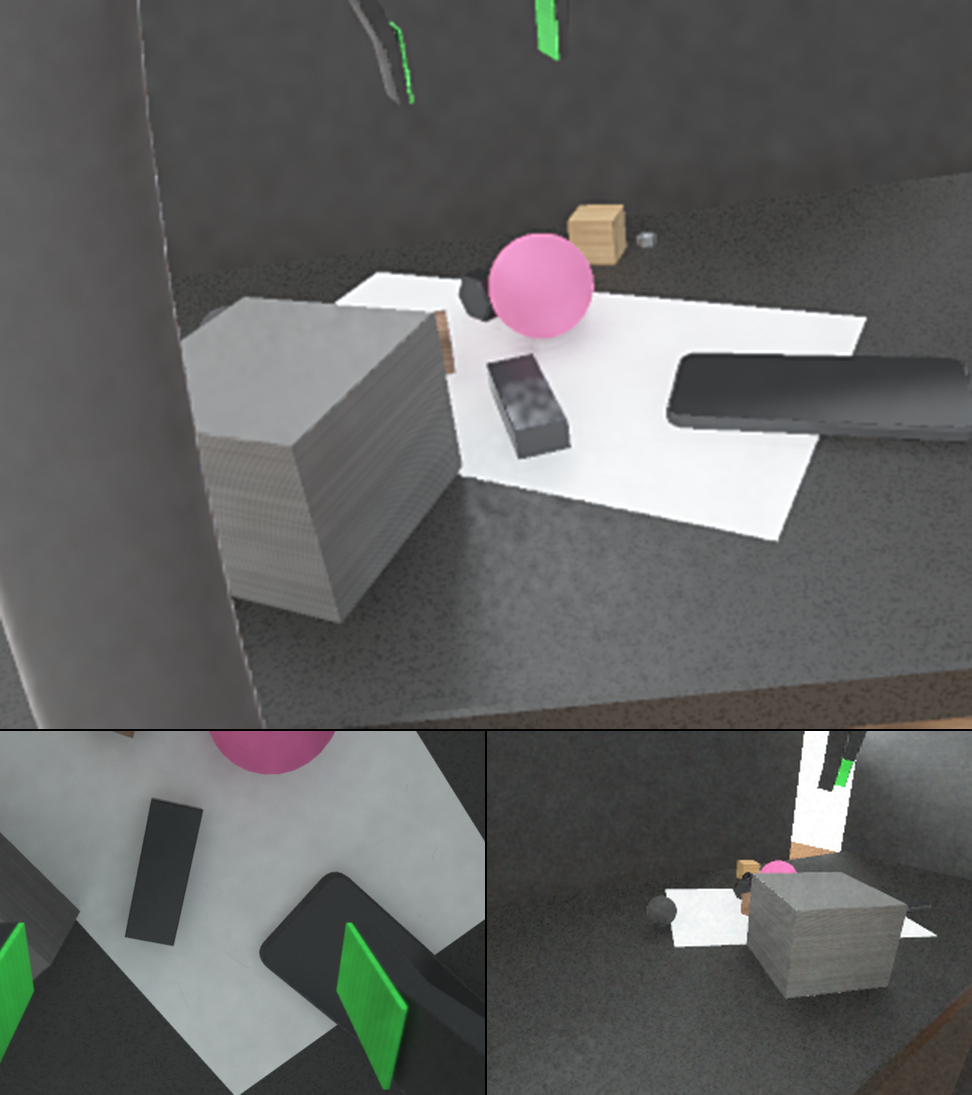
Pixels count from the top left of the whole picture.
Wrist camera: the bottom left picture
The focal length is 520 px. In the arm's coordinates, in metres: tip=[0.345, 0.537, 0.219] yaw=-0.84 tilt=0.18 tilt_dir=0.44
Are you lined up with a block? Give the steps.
Block: pixel (163, 871)
Spot straight below the gripper: (169, 852)
Error right in the image ≈ -0.004 m
Error up in the image ≈ -0.011 m
Image right, in the arm's axes = (cos(yaw), sin(yaw)) = (cos(-0.84), sin(-0.84)) = (0.667, -0.745)
Image up, in the arm's axes = (-sin(yaw), cos(yaw)) = (0.745, 0.667)
Move = error right · image right + error up · image up = -0.004 · (0.667, -0.745) + (-0.011) · (0.745, 0.667) = (-0.011, -0.004) m
Goal = tip + move = (0.345, 0.537) + (-0.011, -0.004) = (0.334, 0.533) m
Distance to move = √((-0.011)² + (-0.004)²) = 0.012 m
Lined up (within 0.02 m)? 0.012 < 0.02, so yes
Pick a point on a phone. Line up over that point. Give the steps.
Phone: pixel (320, 945)
Spot straight below the gripper: (169, 852)
Error right in the image ≈ 0.090 m
Error up in the image ≈ -0.060 m
Image right, in the arm's axes = (cos(yaw), sin(yaw)) = (cos(-0.84), sin(-0.84)) = (0.667, -0.745)
Image up, in the arm's axes = (-sin(yaw), cos(yaw)) = (0.745, 0.667)
Move = error right · image right + error up · image up = 0.090 · (0.667, -0.745) + (-0.060) · (0.745, 0.667) = (0.015, -0.107) m
Goal = tip + move = (0.345, 0.537) + (0.015, -0.107) = (0.360, 0.430) m
Distance to move = √(0.015² + (-0.107)²) = 0.108 m
Already lined up (within 0.02 m)? 0.108 ≥ 0.02, so no
